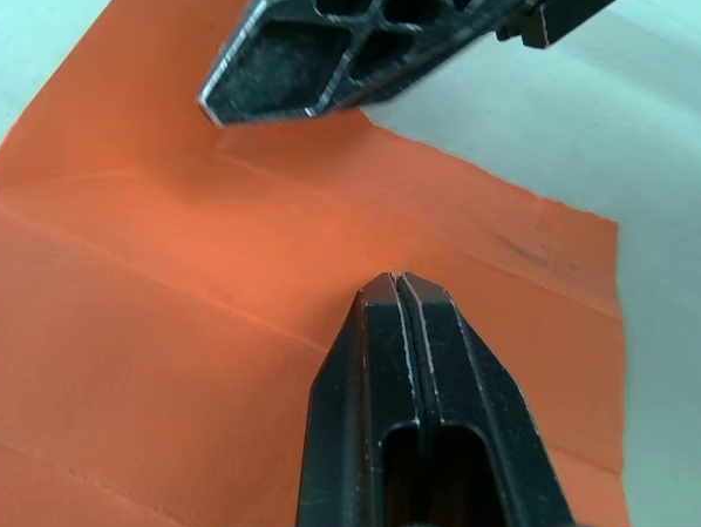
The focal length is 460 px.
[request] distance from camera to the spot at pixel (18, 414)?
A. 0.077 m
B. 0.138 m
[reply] A
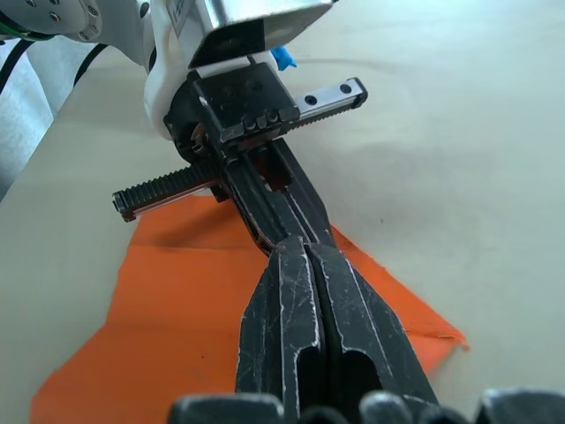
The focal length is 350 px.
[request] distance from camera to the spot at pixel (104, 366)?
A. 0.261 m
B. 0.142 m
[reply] B
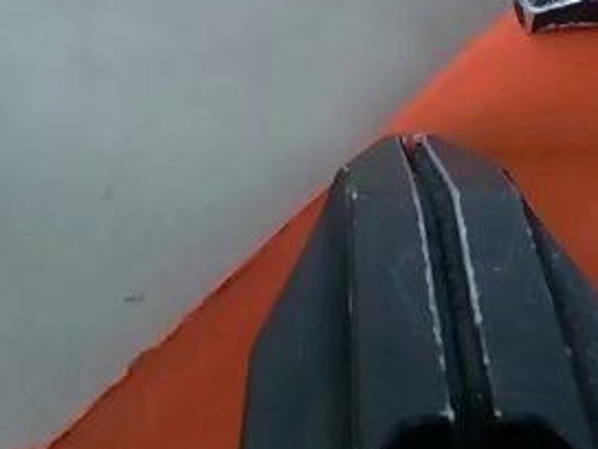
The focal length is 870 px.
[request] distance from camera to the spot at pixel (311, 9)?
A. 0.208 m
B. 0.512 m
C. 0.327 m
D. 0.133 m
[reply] D
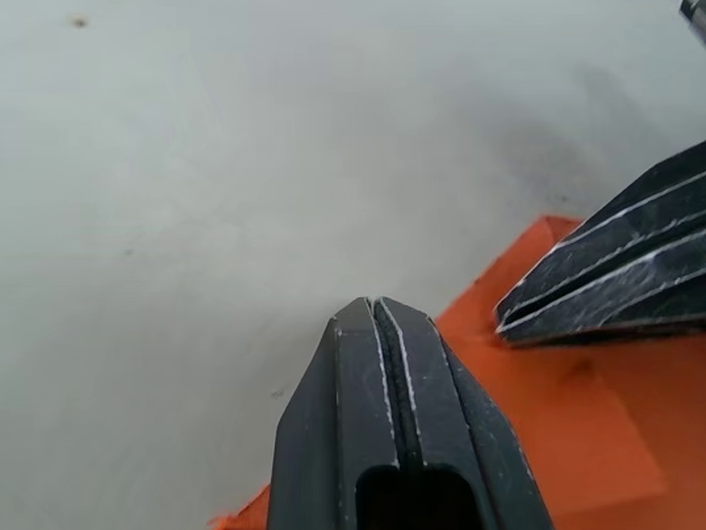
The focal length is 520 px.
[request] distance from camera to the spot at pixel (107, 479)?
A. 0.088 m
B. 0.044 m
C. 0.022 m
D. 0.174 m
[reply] A
